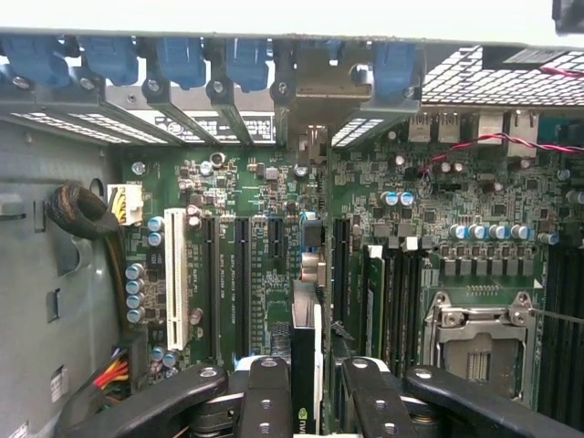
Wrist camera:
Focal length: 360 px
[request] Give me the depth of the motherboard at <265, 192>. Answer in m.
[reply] 0.225m
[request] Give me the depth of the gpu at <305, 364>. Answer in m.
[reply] 0.124m
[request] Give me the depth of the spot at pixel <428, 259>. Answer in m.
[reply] 0.232m
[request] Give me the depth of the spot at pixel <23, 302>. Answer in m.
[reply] 0.148m
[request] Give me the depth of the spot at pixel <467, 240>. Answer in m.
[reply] 0.232m
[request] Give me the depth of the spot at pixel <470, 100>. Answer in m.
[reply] 0.185m
